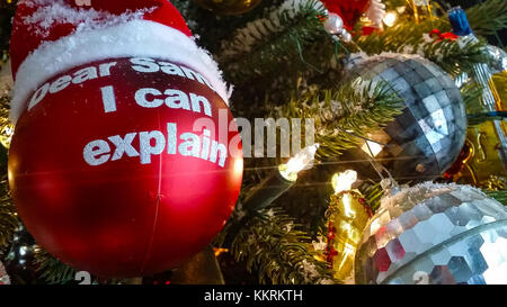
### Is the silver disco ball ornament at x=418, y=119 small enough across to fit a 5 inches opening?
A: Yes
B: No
A

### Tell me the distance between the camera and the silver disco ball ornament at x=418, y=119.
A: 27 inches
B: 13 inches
B

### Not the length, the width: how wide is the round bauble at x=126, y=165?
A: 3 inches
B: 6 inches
A

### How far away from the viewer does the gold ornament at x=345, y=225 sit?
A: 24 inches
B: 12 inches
B

